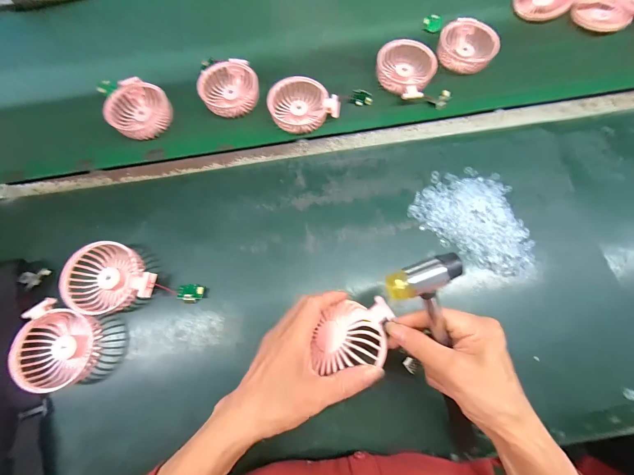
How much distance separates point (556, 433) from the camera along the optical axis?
0.33 metres

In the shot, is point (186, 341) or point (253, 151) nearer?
point (186, 341)

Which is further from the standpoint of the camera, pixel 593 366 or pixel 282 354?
pixel 593 366

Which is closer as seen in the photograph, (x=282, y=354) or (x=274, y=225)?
(x=282, y=354)

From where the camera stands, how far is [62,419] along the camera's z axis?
1.094ft

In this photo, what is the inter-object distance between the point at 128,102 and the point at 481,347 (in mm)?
571

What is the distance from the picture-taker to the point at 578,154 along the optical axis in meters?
0.41

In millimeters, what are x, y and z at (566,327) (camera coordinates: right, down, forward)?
(306, 110, 344)

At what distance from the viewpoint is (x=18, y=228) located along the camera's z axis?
1.287 feet

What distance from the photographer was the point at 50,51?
63.1 cm

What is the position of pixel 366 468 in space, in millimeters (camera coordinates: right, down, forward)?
(48, 224, 273)

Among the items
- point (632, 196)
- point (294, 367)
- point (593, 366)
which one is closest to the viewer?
point (294, 367)

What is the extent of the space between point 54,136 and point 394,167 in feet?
1.67

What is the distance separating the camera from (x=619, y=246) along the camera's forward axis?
371 millimetres

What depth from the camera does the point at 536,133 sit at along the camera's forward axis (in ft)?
1.39

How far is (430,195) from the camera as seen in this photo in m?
0.40

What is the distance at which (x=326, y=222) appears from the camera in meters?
0.40

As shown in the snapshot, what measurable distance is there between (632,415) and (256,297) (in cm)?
46.4

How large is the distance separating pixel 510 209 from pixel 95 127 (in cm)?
60.5

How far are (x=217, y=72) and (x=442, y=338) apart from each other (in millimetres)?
496

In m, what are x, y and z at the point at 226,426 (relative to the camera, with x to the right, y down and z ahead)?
(-0.077, 0.163, 0.241)

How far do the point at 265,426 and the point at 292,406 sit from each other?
0.03 m

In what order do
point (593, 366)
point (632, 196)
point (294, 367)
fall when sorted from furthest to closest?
point (632, 196) > point (593, 366) > point (294, 367)
